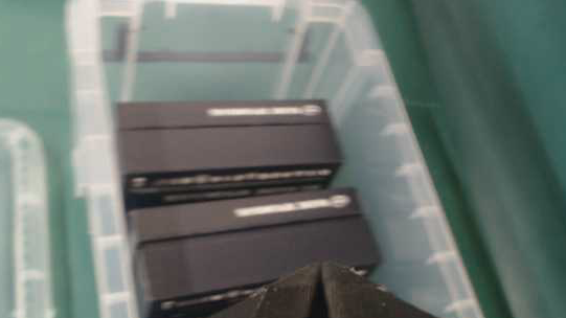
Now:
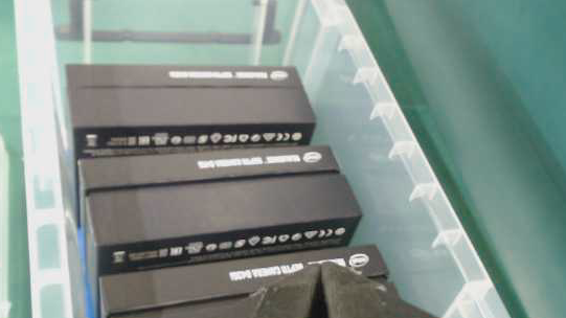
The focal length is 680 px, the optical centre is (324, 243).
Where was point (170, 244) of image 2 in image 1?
[211, 293]
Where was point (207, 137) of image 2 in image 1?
[243, 176]
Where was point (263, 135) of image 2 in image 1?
[293, 173]
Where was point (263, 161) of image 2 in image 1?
[295, 207]
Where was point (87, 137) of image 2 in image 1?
[136, 180]
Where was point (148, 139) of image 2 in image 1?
[190, 180]
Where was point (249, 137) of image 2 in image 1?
[281, 174]
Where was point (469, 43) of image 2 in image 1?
[488, 43]
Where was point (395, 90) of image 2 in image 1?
[413, 83]
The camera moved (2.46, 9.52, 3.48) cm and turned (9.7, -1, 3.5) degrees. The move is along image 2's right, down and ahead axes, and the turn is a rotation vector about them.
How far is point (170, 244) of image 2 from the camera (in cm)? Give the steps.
In image 1: (211, 293)
Lens distortion: small
With the camera's turn undone = (211, 293) rotated by (-9.7, 1, -3.5) degrees = (227, 418)
Disparity in y = 418 - 244 = 174 px
Pixels from centre = 418 - 243 = 175 px
Depth = (focal length * move down - pixels from centre * move ahead) / disparity = (680 * 9.52 - 175 * 3.48) / 174 = (6473.6 - 609) / 174 = 5864.6 / 174 = 33.7 cm
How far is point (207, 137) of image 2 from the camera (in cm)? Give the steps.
In image 1: (243, 176)
Lens distortion: small
With the camera's turn undone = (243, 176) rotated by (-9.7, 1, -3.5) degrees = (255, 296)
Disparity in y = 296 - 137 = 159 px
Pixels from centre = 296 - 243 = 53 px
Depth = (focal length * move down - pixels from centre * move ahead) / disparity = (680 * 9.52 - 53 * 3.48) / 159 = (6473.6 - 184.44) / 159 = 6289.16 / 159 = 39.6 cm
